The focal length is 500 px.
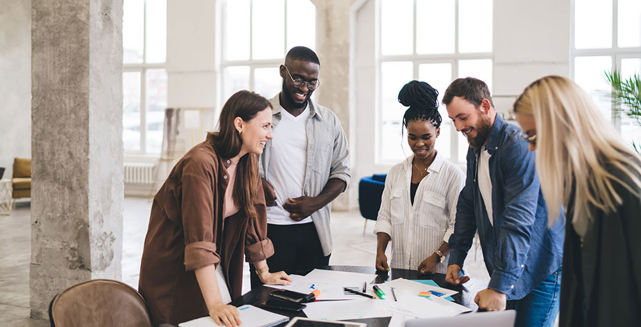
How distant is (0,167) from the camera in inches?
390

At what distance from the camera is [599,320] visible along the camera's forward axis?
116 cm

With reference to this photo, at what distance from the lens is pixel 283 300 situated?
6.08ft

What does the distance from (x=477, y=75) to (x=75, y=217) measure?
811 centimetres

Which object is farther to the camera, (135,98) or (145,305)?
(135,98)

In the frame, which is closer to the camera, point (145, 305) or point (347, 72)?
point (145, 305)

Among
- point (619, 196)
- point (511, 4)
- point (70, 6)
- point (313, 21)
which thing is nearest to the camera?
point (619, 196)

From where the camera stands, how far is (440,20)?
9.88 m

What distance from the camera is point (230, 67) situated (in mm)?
11406

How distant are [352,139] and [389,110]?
1088 mm

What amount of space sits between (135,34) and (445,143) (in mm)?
7895

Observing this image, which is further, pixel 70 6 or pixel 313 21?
pixel 313 21

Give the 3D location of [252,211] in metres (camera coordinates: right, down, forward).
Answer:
(-0.28, 0.20, 2.04)

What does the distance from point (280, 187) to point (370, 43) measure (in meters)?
8.00

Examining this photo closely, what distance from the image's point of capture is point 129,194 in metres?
11.5

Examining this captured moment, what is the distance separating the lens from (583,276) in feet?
3.96

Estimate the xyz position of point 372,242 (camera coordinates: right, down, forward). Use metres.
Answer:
(0.73, 1.10, 6.88)

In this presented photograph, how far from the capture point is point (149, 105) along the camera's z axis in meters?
12.2

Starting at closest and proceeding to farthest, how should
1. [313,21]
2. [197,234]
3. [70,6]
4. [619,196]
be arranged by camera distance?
[619,196] < [197,234] < [70,6] < [313,21]

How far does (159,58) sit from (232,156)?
429 inches

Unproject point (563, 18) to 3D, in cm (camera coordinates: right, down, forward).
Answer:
(439, -262, 895)

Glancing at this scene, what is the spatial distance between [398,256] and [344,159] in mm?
671

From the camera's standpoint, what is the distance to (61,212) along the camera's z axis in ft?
11.7
